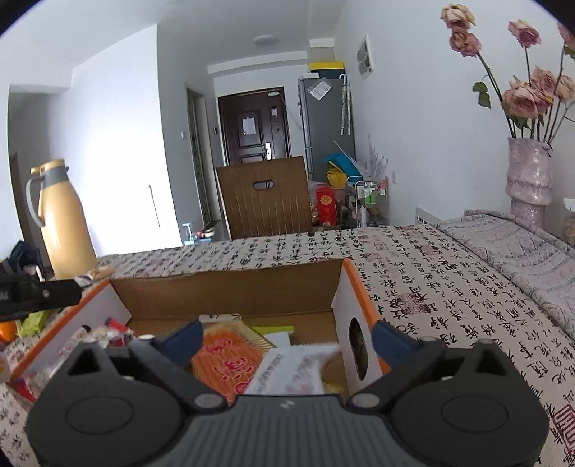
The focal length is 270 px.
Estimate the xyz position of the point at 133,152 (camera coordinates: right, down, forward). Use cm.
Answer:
(-166.1, -114.2, 234.4)

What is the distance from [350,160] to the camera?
95.24 inches

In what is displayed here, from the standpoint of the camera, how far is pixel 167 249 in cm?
64.2

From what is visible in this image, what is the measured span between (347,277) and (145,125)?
9.432ft

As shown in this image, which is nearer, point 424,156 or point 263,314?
point 263,314

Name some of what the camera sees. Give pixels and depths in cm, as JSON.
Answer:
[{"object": "patterned tablecloth", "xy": [431, 273], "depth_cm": 38.3}, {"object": "white packet", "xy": [298, 370], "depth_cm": 17.9}, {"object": "orange pack", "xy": [226, 366], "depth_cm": 21.0}]

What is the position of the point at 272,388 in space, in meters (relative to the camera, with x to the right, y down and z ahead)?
(-0.011, 0.087, 0.166)

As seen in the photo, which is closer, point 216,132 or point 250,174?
point 250,174

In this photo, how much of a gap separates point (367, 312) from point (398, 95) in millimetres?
1679

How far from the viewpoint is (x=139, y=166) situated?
2408 millimetres

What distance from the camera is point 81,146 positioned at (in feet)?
7.419

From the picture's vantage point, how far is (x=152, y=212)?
2.599 meters

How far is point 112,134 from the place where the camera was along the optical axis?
2.241 m

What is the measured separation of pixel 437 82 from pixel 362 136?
1.556m

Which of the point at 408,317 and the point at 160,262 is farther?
the point at 160,262

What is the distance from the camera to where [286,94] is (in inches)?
157.65

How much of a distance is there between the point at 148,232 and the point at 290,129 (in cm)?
297.7

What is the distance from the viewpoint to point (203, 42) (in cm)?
258.5
